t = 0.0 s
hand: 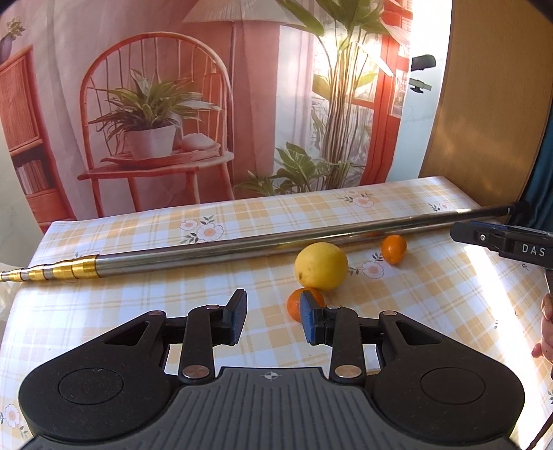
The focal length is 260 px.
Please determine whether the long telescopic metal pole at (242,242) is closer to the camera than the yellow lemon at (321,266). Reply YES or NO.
NO
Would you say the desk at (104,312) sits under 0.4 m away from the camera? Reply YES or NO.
YES
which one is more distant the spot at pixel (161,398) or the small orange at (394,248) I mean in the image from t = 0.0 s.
It would be the small orange at (394,248).
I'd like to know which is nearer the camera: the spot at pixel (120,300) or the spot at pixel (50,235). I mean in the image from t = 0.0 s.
Closer: the spot at pixel (120,300)
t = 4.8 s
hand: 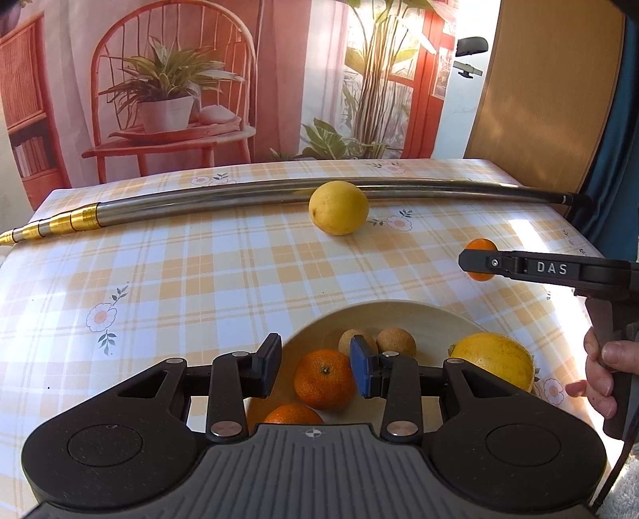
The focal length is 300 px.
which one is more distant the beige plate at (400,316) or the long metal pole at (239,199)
The long metal pole, I'd say.
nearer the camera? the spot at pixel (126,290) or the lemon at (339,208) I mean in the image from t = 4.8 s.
The spot at pixel (126,290) is nearer.
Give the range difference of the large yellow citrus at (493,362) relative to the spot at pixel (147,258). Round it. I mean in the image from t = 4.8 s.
Close to -0.11 m.
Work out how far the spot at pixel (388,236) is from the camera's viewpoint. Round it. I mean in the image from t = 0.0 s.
0.35 m from the camera.
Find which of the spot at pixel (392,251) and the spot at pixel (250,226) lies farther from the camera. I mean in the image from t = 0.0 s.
The more distant is the spot at pixel (250,226).
